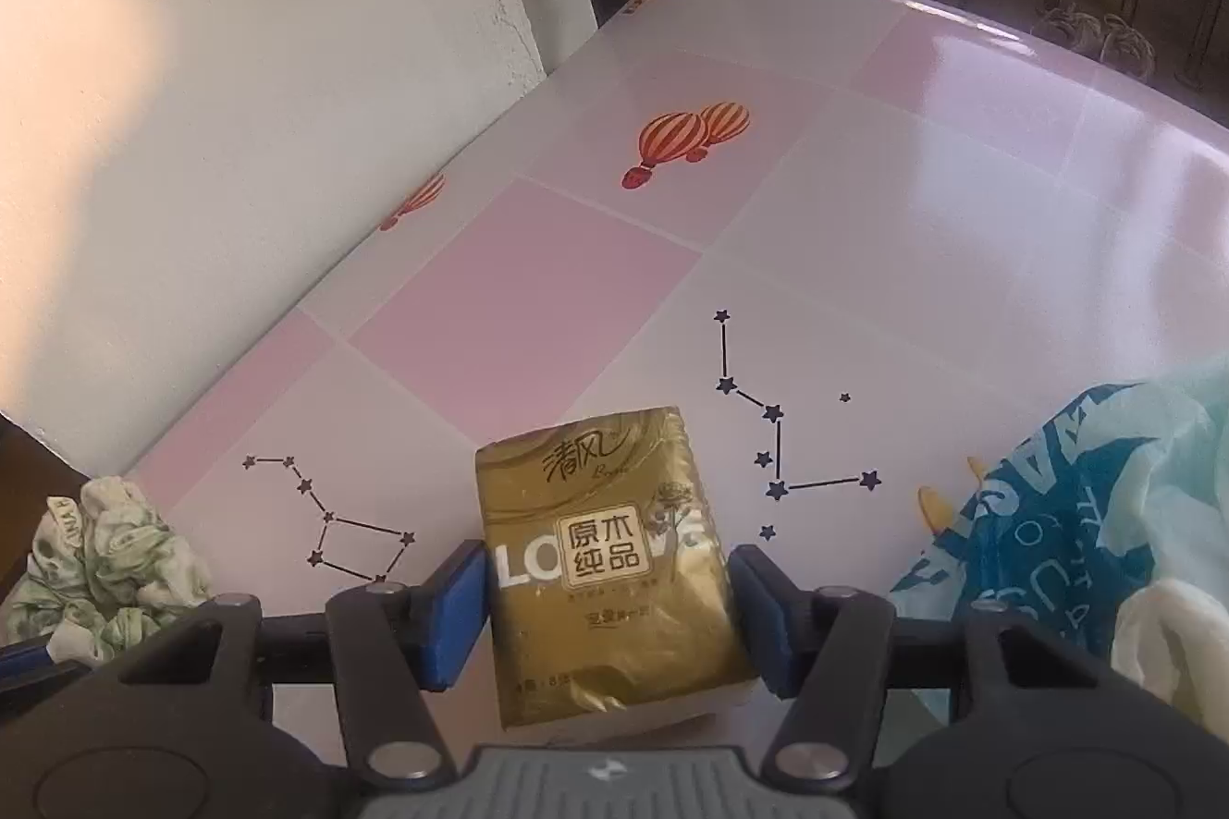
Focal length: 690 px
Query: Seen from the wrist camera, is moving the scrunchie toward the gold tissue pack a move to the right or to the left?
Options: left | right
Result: right
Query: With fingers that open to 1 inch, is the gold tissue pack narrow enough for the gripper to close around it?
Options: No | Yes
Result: No
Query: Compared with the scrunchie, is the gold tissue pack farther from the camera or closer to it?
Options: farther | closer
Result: closer
